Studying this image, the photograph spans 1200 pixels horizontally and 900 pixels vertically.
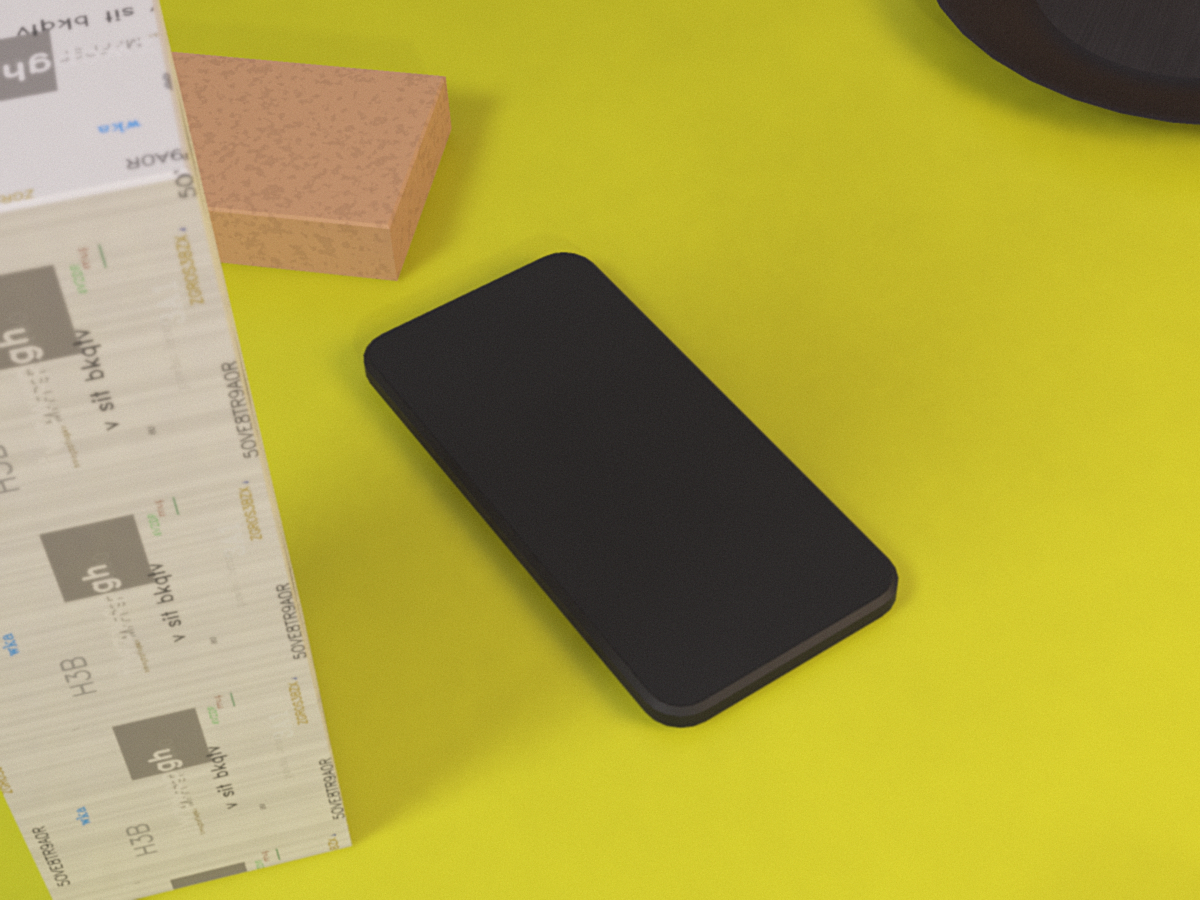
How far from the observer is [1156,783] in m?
0.462

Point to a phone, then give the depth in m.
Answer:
(630, 487), 0.516 m

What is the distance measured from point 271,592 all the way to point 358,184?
0.219 meters

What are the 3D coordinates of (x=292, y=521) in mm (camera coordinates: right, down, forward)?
(-80, 19, 523)

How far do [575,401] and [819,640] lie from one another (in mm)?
99

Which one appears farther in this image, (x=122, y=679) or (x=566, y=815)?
(x=566, y=815)

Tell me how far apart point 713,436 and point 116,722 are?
18.8cm

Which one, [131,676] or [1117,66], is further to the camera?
[1117,66]

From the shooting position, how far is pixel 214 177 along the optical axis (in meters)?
0.582

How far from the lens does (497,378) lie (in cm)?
54.3

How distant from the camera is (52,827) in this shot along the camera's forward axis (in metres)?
0.422

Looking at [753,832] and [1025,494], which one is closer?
[753,832]

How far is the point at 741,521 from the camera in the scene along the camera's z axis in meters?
0.508

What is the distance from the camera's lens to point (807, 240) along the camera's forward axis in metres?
0.588

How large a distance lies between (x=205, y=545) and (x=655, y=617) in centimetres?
14.8

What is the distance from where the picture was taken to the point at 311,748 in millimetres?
425

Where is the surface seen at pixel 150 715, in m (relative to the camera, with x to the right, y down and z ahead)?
(-0.090, 0.053, 0.403)

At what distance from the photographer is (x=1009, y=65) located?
2.020 ft
